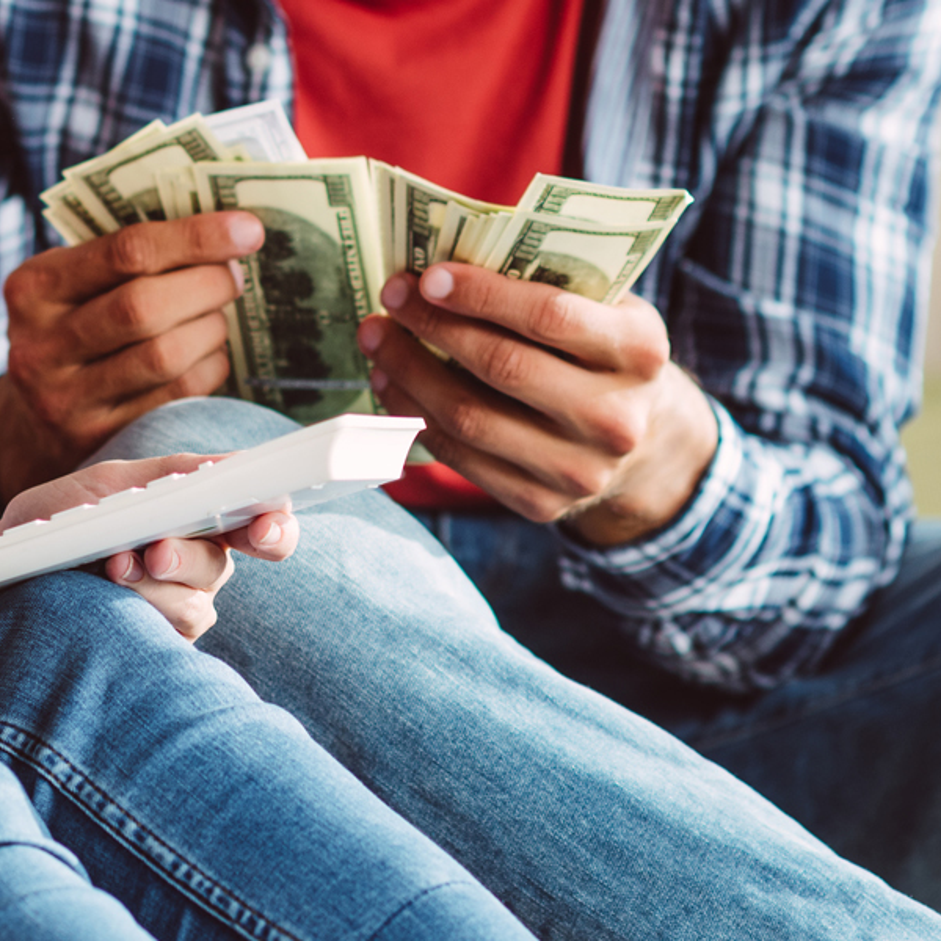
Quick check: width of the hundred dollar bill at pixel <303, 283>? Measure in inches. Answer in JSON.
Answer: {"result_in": 2.2}
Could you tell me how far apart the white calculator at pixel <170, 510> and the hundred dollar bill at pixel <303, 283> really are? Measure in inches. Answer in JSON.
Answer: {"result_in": 10.4}
